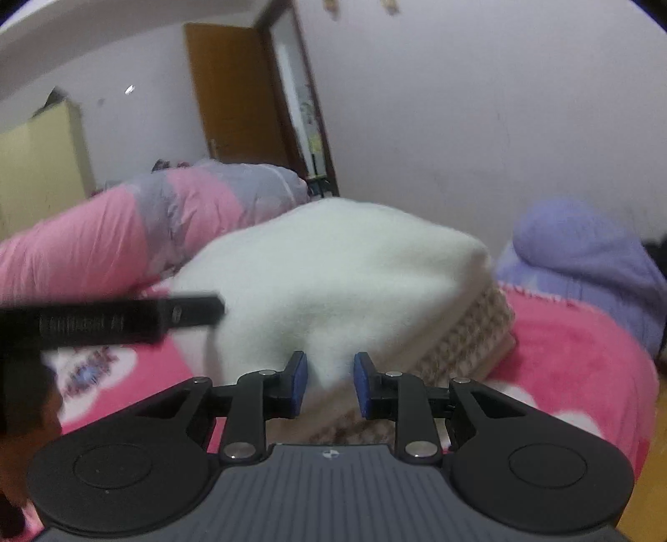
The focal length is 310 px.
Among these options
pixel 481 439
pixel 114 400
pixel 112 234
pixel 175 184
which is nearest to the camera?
pixel 481 439

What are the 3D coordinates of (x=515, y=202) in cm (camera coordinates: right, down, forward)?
(65.5, -29.9, 93.5)

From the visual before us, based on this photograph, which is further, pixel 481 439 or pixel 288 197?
pixel 288 197

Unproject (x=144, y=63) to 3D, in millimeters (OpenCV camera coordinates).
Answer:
(-1499, -1803, 1685)

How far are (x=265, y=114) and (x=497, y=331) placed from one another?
2546 mm

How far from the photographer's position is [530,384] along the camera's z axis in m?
0.23

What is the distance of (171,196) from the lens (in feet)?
2.46

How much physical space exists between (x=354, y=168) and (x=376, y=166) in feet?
0.69

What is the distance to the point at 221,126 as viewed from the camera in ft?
6.34

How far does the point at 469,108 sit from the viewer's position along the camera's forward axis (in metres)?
0.92

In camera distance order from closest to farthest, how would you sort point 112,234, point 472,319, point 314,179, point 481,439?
point 481,439
point 472,319
point 112,234
point 314,179

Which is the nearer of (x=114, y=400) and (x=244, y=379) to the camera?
(x=244, y=379)

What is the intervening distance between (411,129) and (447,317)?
1274 millimetres

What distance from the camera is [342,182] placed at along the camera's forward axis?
75.88 inches

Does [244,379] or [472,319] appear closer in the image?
[244,379]

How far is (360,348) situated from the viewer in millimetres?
154

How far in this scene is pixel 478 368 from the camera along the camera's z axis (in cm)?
24.0

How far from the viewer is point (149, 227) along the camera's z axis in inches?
26.98

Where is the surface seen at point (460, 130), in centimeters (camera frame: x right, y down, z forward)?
(49.2, -59.3, 100.3)

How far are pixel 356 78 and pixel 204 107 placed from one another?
3.678 ft

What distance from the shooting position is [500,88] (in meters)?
0.76

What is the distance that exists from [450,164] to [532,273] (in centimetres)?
82.7

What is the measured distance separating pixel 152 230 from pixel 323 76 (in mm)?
1475
